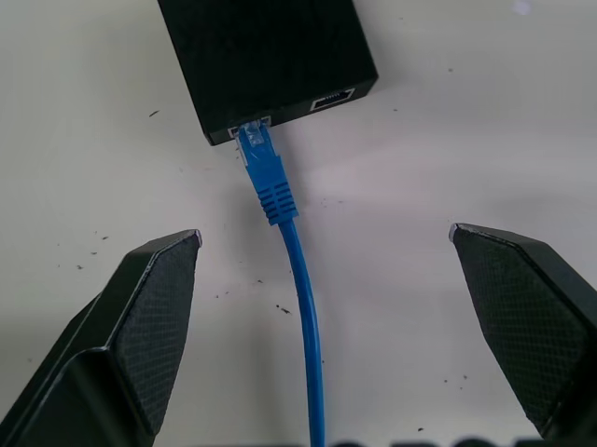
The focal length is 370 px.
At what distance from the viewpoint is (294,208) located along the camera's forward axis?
12.1 cm

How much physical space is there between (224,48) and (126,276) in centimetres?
7.7

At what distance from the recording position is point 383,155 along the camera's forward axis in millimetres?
131

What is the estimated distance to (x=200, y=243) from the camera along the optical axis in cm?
11.3

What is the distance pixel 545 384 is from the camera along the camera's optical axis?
0.220ft

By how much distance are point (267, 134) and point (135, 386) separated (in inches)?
3.26

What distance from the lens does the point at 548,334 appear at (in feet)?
0.217

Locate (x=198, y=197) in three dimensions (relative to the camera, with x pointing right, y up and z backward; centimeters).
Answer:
(-3.3, 0.9, -12.6)

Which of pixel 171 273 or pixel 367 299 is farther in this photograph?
pixel 367 299

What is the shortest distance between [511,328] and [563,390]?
0.016 m

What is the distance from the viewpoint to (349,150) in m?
0.130

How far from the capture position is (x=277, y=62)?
115mm

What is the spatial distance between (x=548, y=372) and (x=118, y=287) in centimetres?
8.1

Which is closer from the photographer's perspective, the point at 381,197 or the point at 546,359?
the point at 546,359

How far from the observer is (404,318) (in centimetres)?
12.4

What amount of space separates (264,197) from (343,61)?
51 millimetres

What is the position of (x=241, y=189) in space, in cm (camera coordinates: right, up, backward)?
(-1.8, 1.2, -12.7)

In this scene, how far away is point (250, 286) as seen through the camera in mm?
126

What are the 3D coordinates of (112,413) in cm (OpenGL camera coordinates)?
(-3.0, -3.2, -6.1)

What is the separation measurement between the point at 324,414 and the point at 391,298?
0.145 ft

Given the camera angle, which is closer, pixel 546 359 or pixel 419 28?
pixel 546 359
